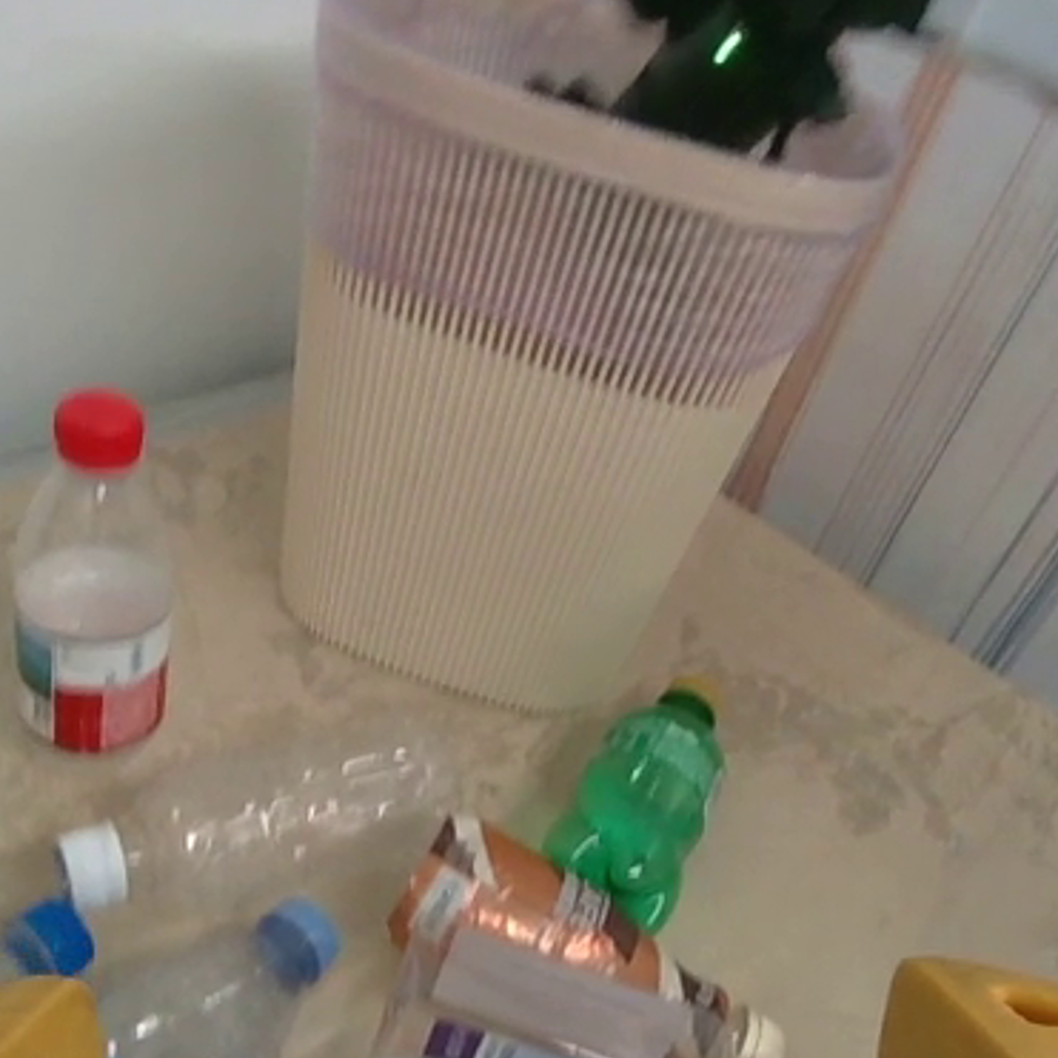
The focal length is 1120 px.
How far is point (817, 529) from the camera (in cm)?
86.4
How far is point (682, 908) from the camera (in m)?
0.519
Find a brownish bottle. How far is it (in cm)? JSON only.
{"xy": [557, 931], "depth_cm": 42.5}
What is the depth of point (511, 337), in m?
0.462
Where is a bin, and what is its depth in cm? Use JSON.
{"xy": [557, 389], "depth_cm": 47.0}
